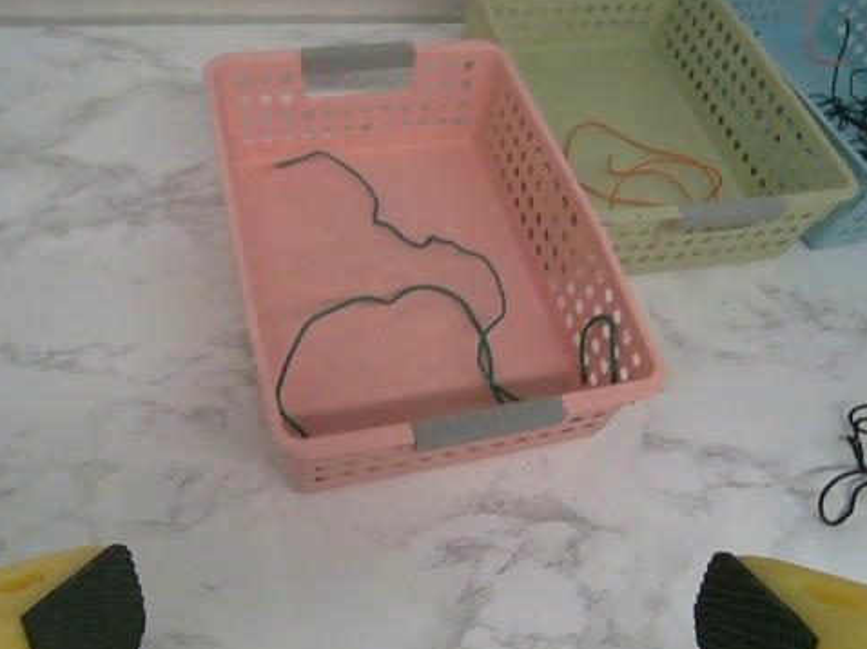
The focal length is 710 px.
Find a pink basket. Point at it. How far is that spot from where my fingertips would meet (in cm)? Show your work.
Where the fingertips would meet: pixel (421, 591), depth ≈ 9.5 cm
Pink basket: pixel (463, 164), depth ≈ 55.2 cm
Ahead = object depth − fingertip depth = 55.2 − 9.5 = 45.7 cm
Right of the fingertips ≈ 3.8 cm
Down from the fingertips ≈ -19.1 cm
Total distance = √(ahead² + right² + down²) = √(45.7² + 3.8² + (-19.1)²) = 49.7 cm
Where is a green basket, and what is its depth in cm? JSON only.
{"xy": [624, 40], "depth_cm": 66.1}
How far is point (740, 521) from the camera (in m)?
0.429
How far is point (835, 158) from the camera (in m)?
0.491
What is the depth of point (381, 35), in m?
0.638
